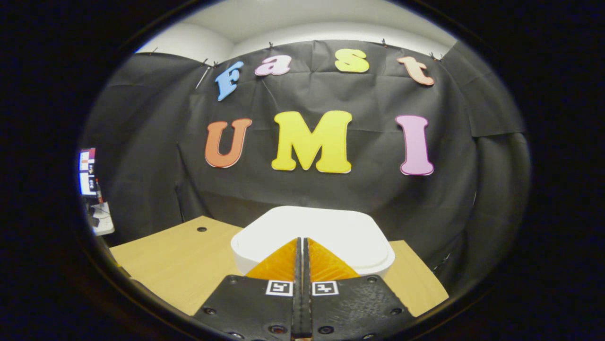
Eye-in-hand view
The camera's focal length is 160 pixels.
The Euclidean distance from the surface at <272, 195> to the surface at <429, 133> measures 78 cm.
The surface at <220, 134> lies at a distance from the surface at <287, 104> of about 41 cm.
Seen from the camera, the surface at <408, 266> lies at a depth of 37 cm.
